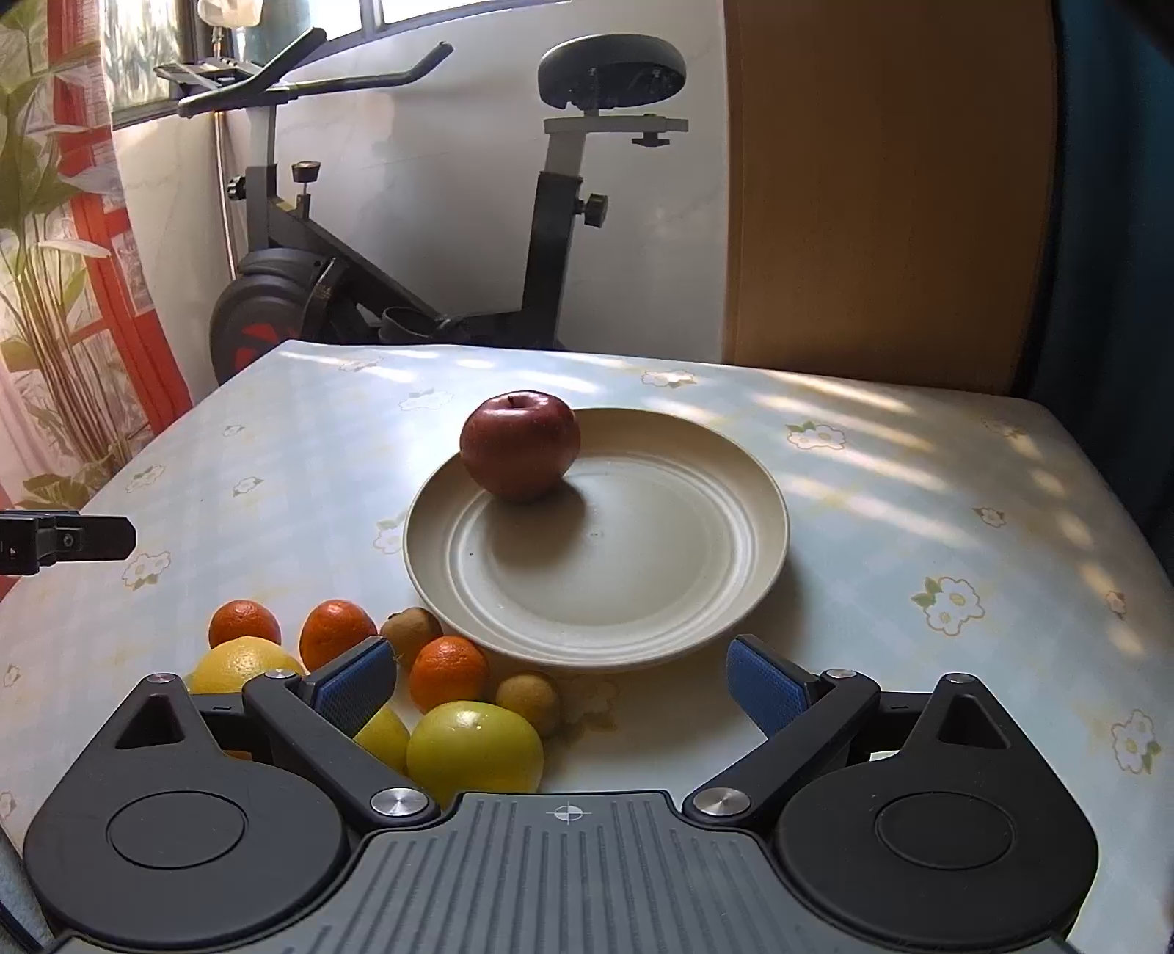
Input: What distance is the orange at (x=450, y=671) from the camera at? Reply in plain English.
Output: The distance from the camera to the orange at (x=450, y=671) comes out to 205 mm.
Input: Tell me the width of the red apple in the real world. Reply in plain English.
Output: The span of the red apple from edge to edge is 61 mm.
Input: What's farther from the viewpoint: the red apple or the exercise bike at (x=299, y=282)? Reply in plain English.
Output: Of the red apple and the exercise bike at (x=299, y=282), the one sitting further away is the exercise bike.
